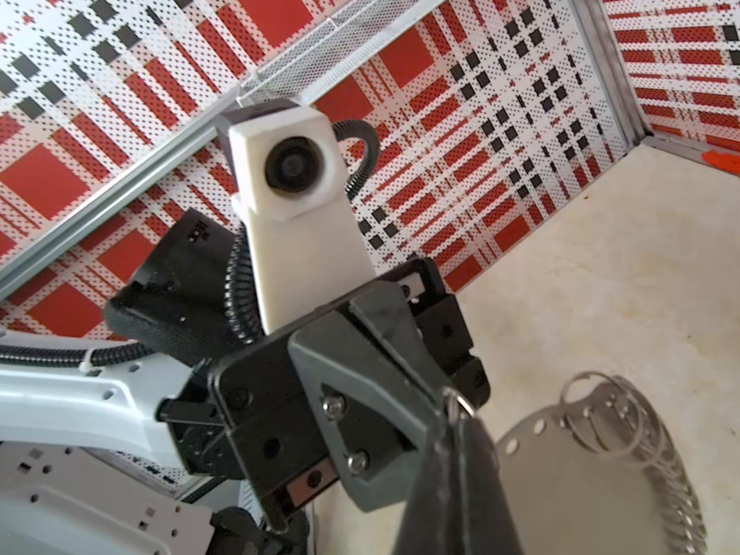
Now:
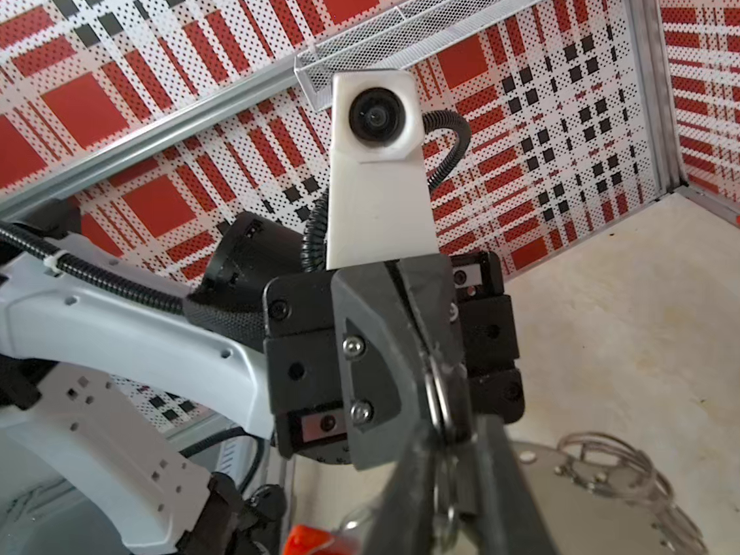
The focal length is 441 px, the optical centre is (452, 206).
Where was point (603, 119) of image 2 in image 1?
[558, 88]
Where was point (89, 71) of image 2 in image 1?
[40, 142]
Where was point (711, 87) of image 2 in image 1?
[652, 33]
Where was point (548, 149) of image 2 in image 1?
[510, 127]
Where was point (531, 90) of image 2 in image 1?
[480, 73]
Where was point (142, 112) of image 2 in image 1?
[100, 172]
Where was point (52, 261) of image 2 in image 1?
moved
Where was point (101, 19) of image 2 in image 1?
[42, 89]
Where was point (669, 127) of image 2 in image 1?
[623, 82]
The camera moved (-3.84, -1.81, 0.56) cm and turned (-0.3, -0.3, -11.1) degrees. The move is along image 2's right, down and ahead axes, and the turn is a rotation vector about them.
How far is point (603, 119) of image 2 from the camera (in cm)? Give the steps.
Same point in image 1: (558, 88)
Lens distortion: small, but non-square pixels can throw off triangulation
Depth by eye ≈ 75.5 cm
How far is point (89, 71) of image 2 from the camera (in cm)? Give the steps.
Same point in image 1: (40, 142)
Lens distortion: small, but non-square pixels can throw off triangulation
Depth by eye ≈ 55.2 cm
